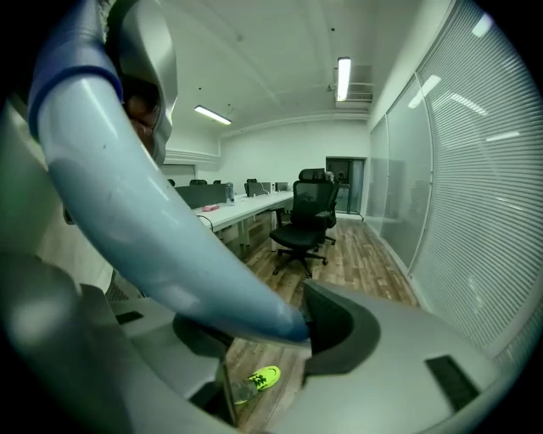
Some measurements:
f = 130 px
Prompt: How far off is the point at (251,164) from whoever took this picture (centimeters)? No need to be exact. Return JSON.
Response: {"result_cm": 425}

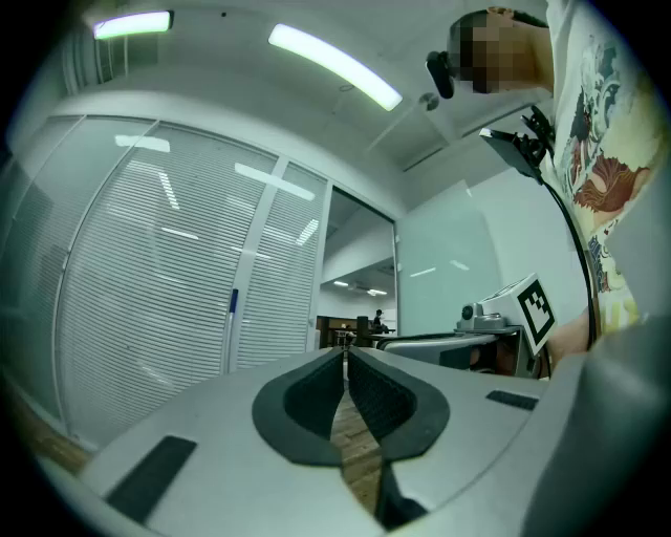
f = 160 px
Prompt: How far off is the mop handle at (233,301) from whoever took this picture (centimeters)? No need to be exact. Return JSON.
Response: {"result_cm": 73}

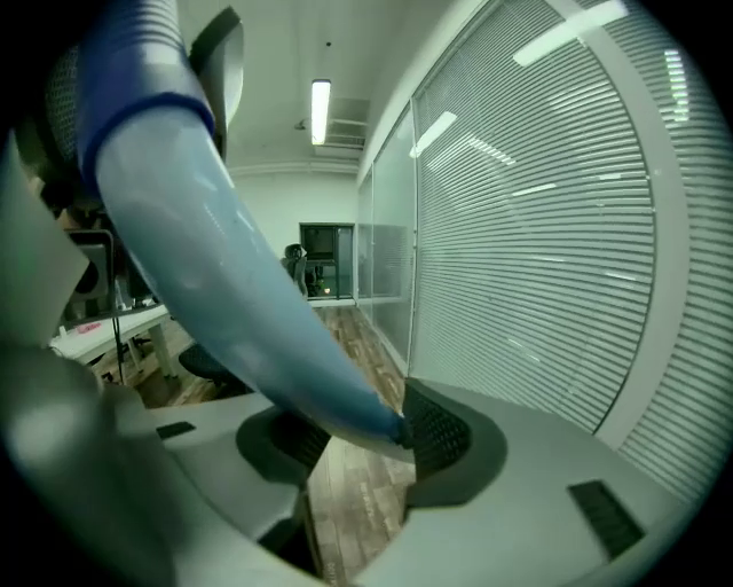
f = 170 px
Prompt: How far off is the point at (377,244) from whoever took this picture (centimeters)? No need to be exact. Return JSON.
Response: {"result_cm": 219}

